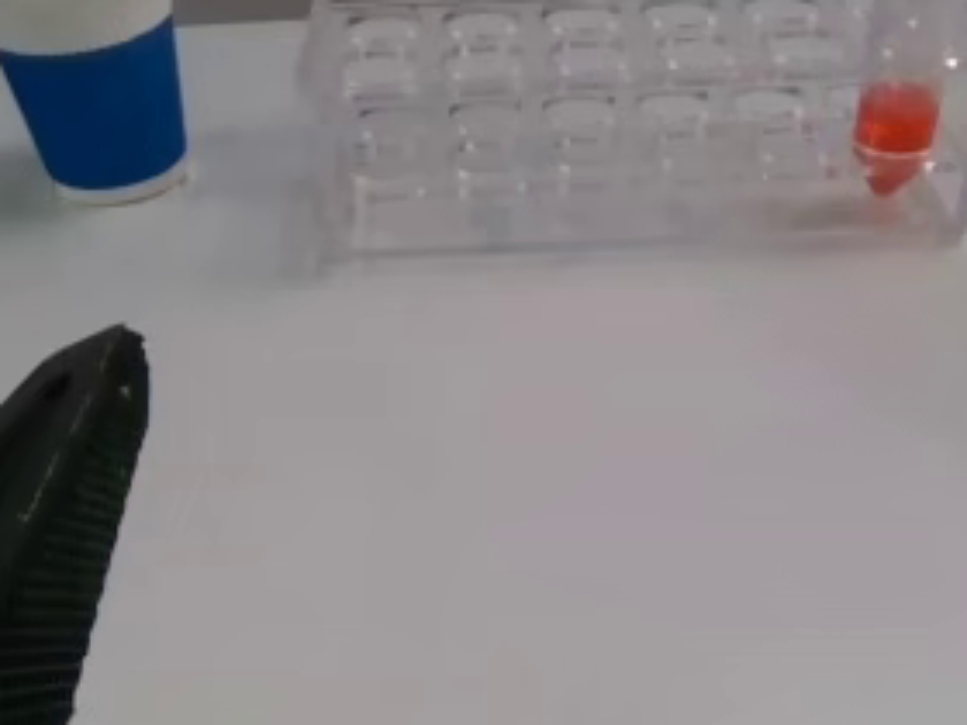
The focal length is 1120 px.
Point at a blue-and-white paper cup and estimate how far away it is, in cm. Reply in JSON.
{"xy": [67, 5], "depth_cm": 39.8}
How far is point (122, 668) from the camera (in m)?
0.281
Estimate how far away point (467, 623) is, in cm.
28.6
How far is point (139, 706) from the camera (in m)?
0.273
